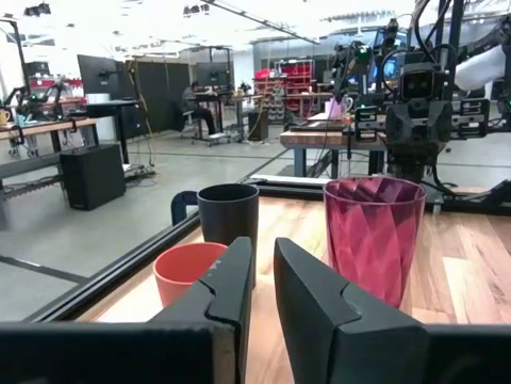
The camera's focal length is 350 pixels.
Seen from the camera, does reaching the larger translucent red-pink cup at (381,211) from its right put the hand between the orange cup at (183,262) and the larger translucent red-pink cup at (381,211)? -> no
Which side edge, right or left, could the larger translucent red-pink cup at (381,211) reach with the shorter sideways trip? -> right
